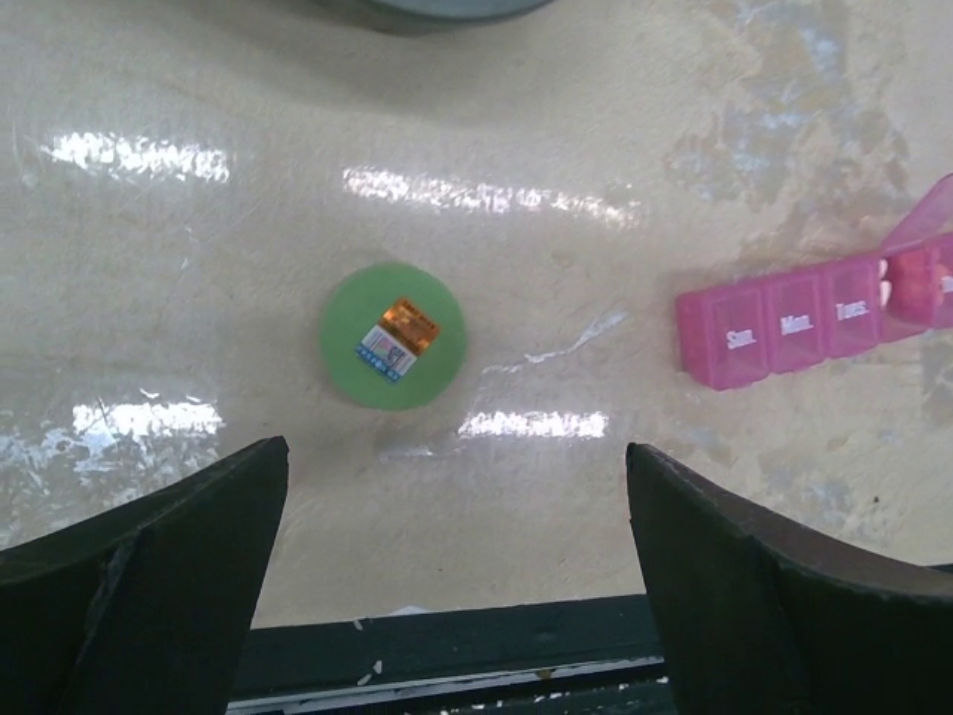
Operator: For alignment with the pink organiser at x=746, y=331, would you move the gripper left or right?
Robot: right
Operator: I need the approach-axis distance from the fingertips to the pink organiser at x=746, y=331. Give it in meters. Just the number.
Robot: 0.077
